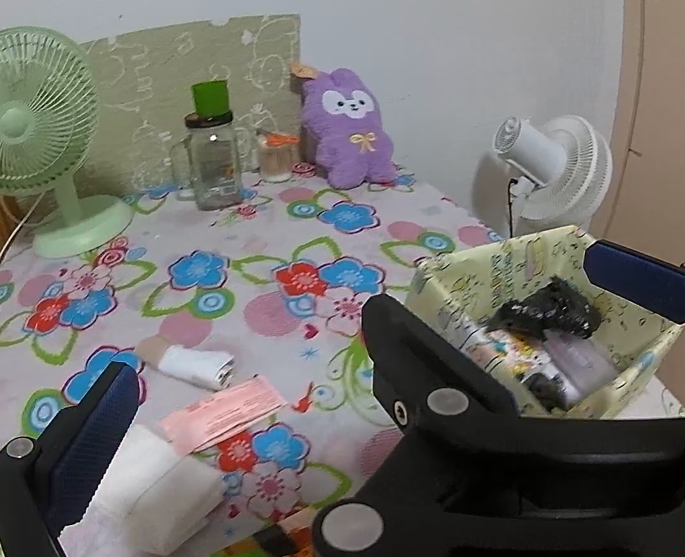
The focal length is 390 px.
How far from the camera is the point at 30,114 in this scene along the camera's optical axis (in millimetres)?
303

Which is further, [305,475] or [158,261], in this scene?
[158,261]

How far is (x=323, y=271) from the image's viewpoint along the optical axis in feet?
1.443

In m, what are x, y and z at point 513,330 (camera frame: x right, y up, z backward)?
(0.147, -0.045, -0.311)

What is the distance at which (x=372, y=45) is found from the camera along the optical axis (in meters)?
0.649

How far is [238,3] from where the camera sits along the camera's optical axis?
515mm

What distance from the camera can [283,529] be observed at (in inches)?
7.62

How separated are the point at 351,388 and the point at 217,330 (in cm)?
14.0

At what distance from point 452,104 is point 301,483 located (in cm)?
80.3

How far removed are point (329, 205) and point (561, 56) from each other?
0.846 m

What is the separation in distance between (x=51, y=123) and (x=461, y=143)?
2.687 feet

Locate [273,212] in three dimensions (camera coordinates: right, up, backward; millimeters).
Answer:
(-98, 95, -551)

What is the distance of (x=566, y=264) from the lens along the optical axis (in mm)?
347

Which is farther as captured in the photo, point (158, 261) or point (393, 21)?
point (393, 21)

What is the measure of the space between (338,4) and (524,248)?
554mm

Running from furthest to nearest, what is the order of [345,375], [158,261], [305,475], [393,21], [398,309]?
[393,21] > [158,261] > [345,375] > [305,475] > [398,309]

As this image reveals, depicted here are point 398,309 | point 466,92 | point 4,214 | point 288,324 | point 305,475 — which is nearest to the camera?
point 398,309

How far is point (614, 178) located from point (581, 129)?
52.0cm

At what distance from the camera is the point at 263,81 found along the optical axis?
24.12 inches

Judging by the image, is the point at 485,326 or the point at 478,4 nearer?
the point at 485,326

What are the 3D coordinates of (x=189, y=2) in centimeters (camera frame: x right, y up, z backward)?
(-23.1, 44.6, -48.2)

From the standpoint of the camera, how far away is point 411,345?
8.6 centimetres

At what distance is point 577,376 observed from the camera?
0.927 ft
